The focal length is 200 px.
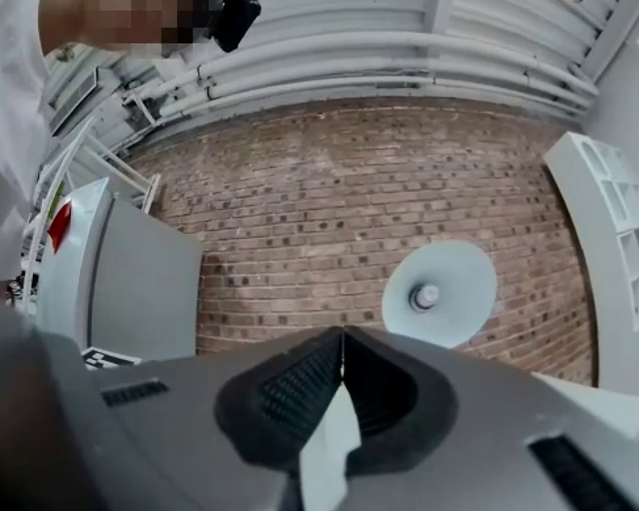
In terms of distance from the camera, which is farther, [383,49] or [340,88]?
[340,88]

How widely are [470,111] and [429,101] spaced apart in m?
0.318

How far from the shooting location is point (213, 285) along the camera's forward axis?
93.6cm

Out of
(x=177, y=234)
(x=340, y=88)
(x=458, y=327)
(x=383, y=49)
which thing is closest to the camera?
(x=458, y=327)

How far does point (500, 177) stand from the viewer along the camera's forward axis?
2.606ft

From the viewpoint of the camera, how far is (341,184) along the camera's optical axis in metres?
0.944

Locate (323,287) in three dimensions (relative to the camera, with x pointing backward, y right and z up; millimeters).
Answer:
(-848, 16, -135)

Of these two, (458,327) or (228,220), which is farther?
(228,220)

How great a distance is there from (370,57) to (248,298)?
1.512 m

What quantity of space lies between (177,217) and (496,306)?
175.4cm

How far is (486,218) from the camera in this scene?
773 millimetres

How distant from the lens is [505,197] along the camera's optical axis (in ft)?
2.519

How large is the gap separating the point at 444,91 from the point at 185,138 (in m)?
2.032

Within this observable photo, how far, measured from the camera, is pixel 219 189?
1065 mm

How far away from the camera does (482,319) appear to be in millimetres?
197

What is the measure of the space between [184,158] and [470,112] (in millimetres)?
2102

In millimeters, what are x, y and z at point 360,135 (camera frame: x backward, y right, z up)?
(-1001, 226, 692)

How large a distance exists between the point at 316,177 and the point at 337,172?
4.48 inches

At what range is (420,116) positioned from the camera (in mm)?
974

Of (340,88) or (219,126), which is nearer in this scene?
(340,88)

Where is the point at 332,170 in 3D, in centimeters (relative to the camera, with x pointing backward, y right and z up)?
(-97.3, 6.3, 44.6)

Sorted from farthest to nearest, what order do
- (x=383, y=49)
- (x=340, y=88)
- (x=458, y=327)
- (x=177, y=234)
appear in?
(x=340, y=88)
(x=383, y=49)
(x=177, y=234)
(x=458, y=327)

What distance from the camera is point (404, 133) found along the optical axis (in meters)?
0.960
